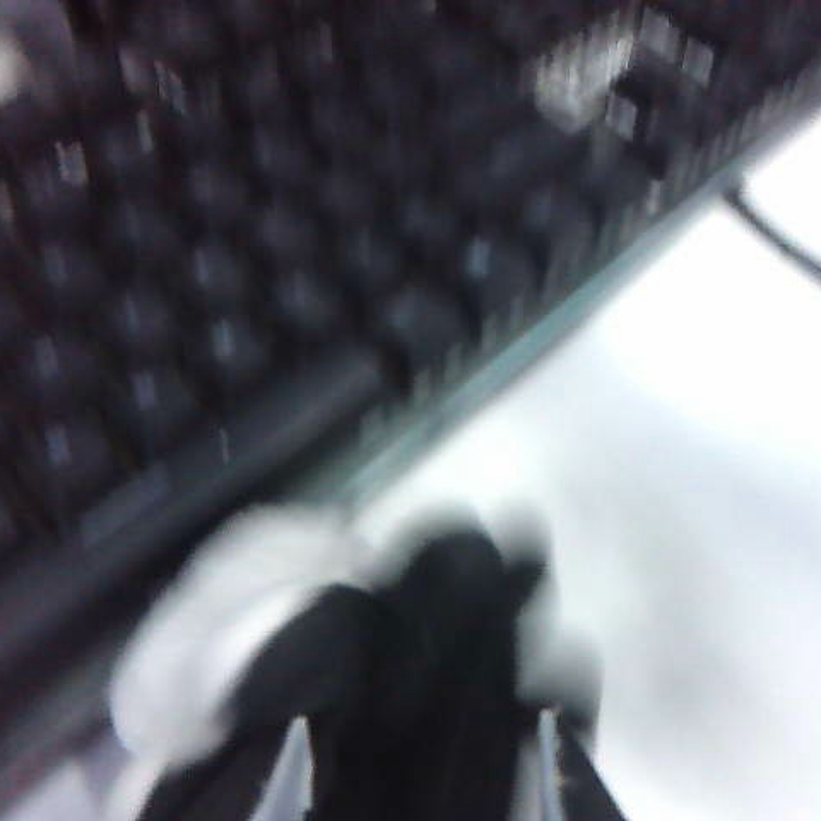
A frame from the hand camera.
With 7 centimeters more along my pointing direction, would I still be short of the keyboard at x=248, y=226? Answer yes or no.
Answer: yes
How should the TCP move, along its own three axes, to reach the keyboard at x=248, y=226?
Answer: left 50 millimeters / up 29 millimeters / forward 116 millimeters
